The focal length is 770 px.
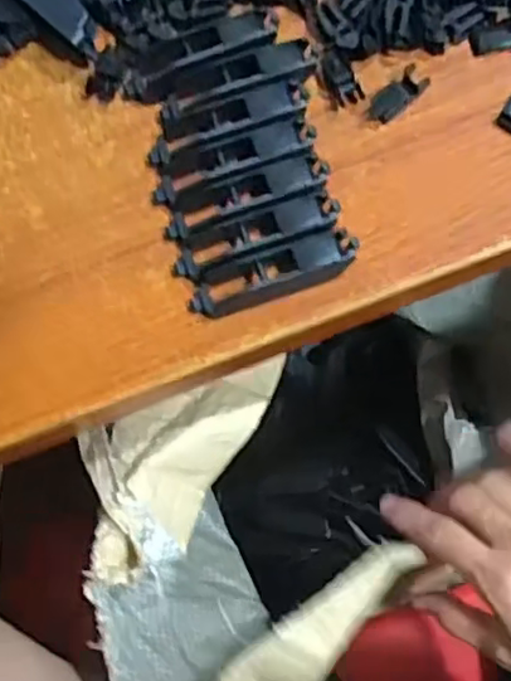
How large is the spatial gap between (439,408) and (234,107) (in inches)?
13.49

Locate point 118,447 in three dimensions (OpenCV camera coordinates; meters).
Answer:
(-0.075, 0.059, 0.427)

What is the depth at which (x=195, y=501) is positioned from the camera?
1.399 ft

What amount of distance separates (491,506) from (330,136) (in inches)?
7.32

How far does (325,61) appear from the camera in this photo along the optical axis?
1.223 ft

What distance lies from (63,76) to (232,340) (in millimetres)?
156

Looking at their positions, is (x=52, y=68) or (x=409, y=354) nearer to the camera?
(x=52, y=68)

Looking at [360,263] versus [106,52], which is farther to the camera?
[106,52]

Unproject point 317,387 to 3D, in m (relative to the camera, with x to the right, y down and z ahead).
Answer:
(0.056, 0.042, 0.691)

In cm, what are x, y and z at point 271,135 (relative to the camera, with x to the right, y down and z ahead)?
(0.8, -8.9, 35.7)

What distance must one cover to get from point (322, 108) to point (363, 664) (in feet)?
1.130

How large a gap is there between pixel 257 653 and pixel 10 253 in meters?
0.222

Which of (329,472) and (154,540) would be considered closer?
(154,540)

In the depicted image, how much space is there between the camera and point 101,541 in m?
0.396

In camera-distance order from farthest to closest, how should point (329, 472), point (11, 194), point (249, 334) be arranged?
point (329, 472)
point (11, 194)
point (249, 334)

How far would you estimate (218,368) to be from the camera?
35.0cm

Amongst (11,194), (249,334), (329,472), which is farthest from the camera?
(329,472)

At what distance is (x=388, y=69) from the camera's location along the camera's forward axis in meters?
0.369

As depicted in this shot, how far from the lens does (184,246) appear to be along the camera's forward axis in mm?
358

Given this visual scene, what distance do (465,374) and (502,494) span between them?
0.867 ft

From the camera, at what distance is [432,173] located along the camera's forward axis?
36.0cm

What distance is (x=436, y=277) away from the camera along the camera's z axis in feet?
1.138

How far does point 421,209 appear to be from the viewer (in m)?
0.355
